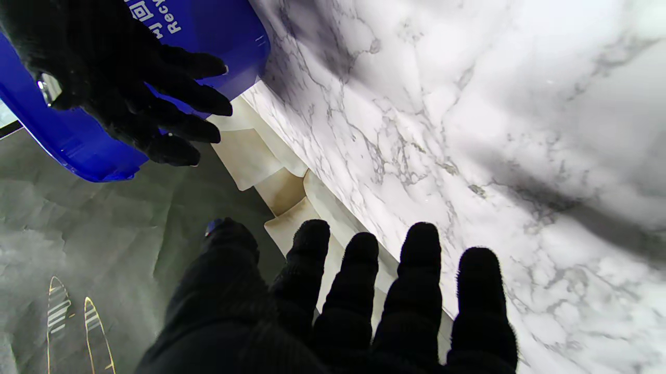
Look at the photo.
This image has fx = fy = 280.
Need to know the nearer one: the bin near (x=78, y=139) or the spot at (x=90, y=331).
the bin near (x=78, y=139)
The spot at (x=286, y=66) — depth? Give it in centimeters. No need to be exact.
around 34 centimeters
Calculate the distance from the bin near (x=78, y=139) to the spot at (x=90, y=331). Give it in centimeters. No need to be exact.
around 62 centimeters
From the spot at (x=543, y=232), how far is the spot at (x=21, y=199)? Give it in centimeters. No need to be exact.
around 122 centimeters
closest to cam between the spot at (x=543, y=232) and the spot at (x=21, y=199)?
the spot at (x=543, y=232)
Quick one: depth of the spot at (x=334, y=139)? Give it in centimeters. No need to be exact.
around 36 centimeters
